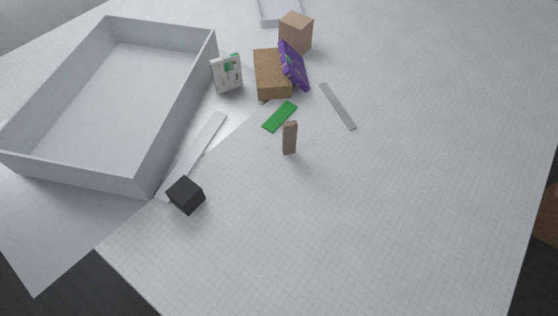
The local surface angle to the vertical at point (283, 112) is 90 degrees.
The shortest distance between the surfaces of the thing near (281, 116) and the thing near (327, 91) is 7.2 centimeters.
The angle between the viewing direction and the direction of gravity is 33 degrees.
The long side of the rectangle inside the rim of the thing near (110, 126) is 38.1 centimeters.
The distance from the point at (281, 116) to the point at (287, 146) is 9.7 centimeters.
